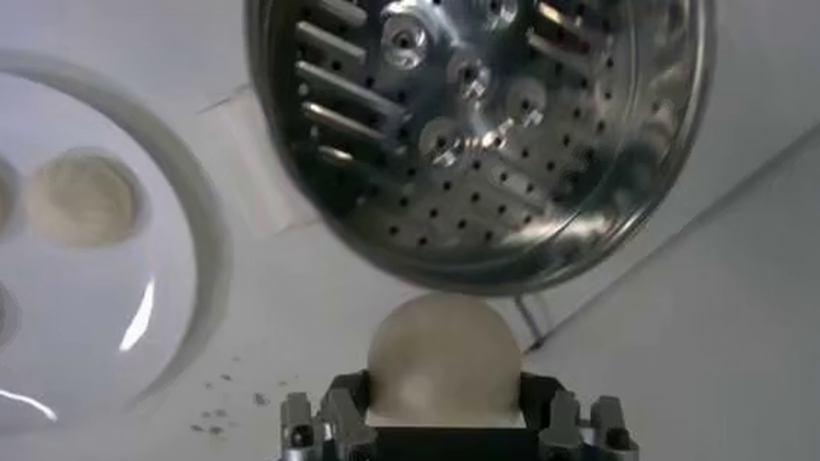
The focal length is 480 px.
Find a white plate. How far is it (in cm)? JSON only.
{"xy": [101, 303], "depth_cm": 45.2}
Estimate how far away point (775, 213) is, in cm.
62.7
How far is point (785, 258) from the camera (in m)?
0.649
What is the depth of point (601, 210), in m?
0.355
